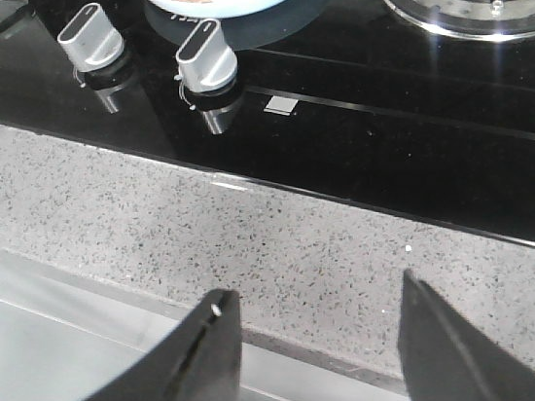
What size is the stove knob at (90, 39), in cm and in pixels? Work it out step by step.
True size ≈ 4.0 cm
Edge pixels: (68, 55), (111, 25)
Size in pixels = √((111 - 68)² + (55 - 25)²) = 52 px
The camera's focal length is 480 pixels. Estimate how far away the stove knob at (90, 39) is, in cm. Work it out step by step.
Depth = focal length · true size / size in pixels = 480 · 4.0 / 52 = 36.9 cm
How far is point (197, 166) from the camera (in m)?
0.32
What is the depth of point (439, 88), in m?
0.32
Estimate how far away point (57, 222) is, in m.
0.31
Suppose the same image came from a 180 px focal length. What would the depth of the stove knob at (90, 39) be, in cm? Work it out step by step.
Depth = focal length · true size / size in pixels = 180 · 4.0 / 52 = 13.8 cm
